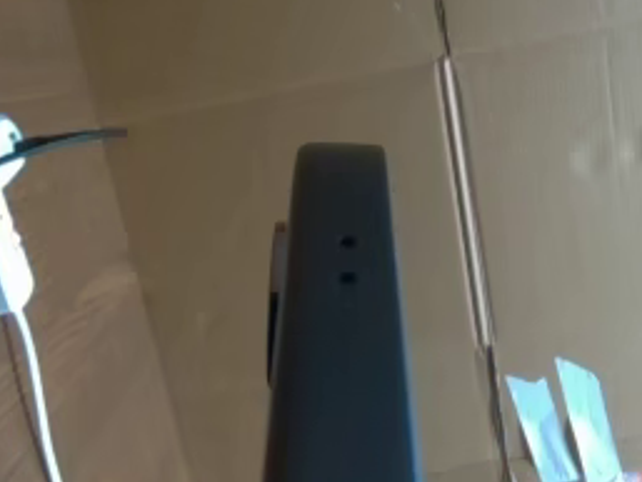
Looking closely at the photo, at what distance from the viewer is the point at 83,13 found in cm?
101.1

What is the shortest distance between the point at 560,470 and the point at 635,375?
6.76 inches

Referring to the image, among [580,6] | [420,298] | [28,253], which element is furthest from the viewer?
[420,298]

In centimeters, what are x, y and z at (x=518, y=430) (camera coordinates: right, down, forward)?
(27.6, 26.7, 114.0)

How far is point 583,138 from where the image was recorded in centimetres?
104.4

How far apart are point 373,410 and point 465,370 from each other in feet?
3.489

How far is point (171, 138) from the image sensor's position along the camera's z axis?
3.420 feet

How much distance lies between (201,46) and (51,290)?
0.398m

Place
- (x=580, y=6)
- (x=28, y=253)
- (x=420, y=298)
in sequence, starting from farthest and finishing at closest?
(x=420, y=298) > (x=580, y=6) > (x=28, y=253)

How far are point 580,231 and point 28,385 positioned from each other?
2.358ft

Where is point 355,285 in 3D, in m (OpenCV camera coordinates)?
(0.004, 0.006, 0.099)

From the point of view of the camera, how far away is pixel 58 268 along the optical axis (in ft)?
2.640

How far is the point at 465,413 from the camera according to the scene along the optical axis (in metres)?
1.132

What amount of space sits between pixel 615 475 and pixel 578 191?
16.56 inches

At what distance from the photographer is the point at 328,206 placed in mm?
111

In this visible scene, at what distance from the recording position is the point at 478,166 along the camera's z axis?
105.3cm

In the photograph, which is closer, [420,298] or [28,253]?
[28,253]

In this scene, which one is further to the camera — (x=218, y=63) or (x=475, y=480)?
(x=475, y=480)

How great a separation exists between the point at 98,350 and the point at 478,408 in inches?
21.32

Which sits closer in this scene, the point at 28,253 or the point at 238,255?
the point at 28,253

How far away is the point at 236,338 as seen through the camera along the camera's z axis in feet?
3.607

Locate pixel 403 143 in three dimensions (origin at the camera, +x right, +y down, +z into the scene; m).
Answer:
(0.103, -0.123, 1.046)

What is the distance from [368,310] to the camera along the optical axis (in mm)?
95
